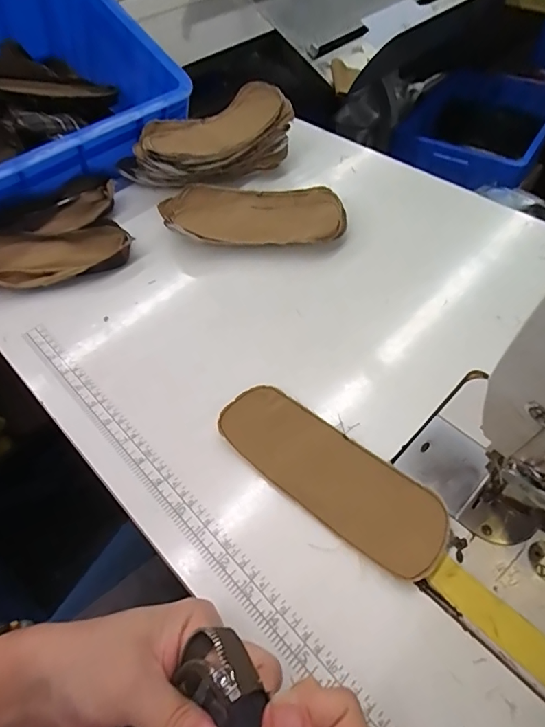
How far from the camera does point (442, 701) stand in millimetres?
251

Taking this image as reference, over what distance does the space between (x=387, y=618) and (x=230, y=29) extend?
3.636ft

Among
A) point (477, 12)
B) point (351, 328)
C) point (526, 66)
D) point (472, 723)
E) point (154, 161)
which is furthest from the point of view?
point (526, 66)

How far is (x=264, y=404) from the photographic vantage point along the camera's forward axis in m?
0.371

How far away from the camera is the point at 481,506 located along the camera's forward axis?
1.030 feet

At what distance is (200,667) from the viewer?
0.210m

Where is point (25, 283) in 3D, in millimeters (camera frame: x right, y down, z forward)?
(-267, -86, 460)

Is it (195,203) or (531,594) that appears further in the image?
(195,203)

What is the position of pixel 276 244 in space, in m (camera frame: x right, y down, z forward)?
(0.005, -0.133, 0.477)

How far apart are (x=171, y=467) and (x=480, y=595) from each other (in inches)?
9.40

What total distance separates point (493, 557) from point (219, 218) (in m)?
0.424

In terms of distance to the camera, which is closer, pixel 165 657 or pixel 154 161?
pixel 165 657

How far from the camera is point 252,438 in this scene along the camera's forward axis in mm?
352

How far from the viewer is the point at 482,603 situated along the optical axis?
10.98 inches

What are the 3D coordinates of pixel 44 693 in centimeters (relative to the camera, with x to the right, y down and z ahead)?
(-12.3, 17.8, 23.0)

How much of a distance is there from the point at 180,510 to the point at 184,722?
141mm

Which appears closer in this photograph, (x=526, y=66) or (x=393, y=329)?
(x=393, y=329)

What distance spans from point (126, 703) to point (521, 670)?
0.226 metres

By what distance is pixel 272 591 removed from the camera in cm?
29.0

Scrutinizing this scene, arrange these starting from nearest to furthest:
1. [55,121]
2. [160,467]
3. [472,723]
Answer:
[472,723], [160,467], [55,121]

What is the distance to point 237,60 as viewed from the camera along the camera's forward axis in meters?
0.933

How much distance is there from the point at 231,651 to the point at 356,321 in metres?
0.322

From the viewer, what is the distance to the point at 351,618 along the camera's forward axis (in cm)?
27.7
